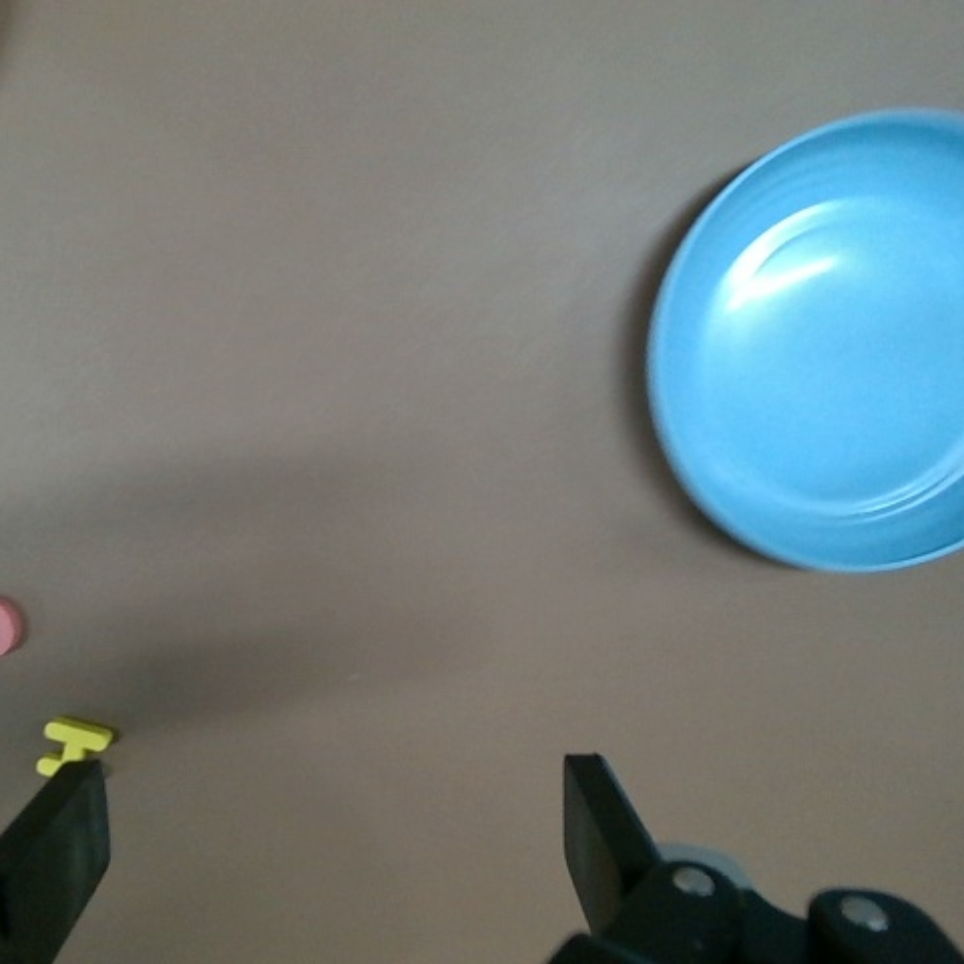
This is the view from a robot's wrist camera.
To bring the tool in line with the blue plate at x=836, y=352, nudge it right.
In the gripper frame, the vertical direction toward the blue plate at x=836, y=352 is up.
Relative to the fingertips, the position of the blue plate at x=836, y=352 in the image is higher.
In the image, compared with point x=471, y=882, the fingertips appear higher.
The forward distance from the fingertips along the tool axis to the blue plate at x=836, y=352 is 20.3 cm.
